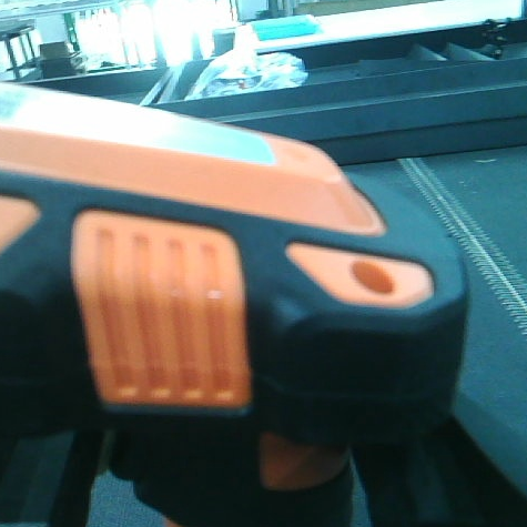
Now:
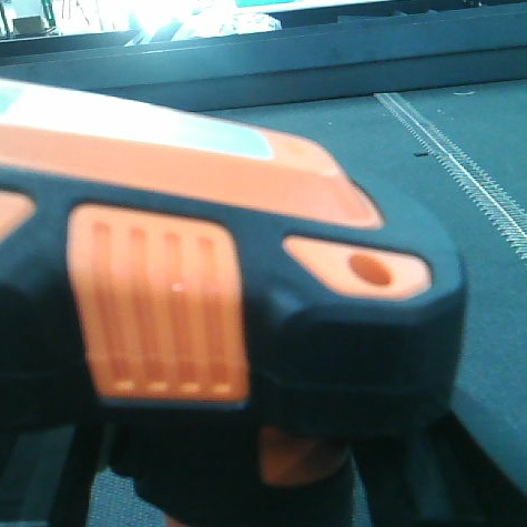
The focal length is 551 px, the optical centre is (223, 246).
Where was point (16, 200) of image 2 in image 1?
moved
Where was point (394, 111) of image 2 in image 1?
[416, 180]
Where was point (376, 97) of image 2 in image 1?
[400, 162]
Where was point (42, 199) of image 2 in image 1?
moved
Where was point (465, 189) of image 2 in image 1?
[486, 279]
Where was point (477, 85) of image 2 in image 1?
[497, 151]
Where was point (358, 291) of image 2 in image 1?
moved
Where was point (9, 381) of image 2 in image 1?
on the gripper
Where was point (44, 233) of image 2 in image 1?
moved
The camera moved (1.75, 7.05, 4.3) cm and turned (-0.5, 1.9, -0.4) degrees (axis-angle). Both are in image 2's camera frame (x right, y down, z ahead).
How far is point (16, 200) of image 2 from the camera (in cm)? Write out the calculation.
In image 1: it moved, so can't triangulate
Depth by eye: about 6.1 cm
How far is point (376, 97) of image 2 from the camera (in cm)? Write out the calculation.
In image 1: (400, 162)
Lens distortion: small
Without the rotation = (400, 162) rotated by (0.5, -1.9, 0.4) degrees = (381, 159)
Shift in y = 159 - 97 = 62 px
Pixels from centre = 159 - 246 = -87 px
Depth = (focal length * move down - pixels from centre * move ahead) / shift = (551 * 7.05 - (-87) * 4.3) / 62 = (3884.55 - (-374.1)) / 62 = 4258.65 / 62 = 68.7 cm
